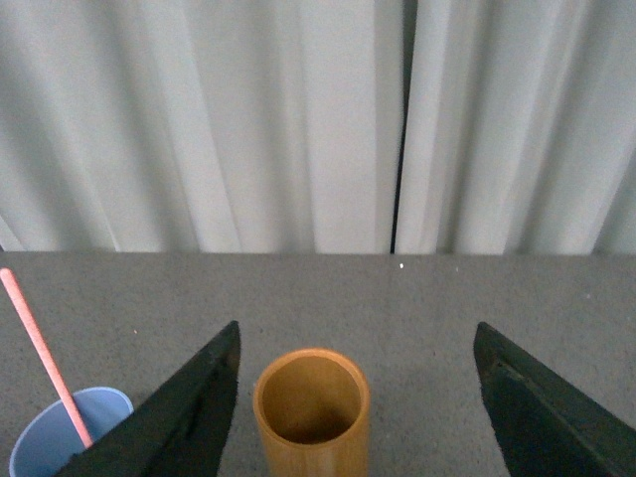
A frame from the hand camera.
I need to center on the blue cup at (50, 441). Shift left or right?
left
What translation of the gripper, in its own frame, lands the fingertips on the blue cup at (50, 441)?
21.1 centimetres to the left / 20.8 centimetres down / 10.5 centimetres forward.
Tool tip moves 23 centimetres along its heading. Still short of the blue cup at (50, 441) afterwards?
No.
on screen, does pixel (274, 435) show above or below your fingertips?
Below.
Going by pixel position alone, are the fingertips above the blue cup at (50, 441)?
Yes.
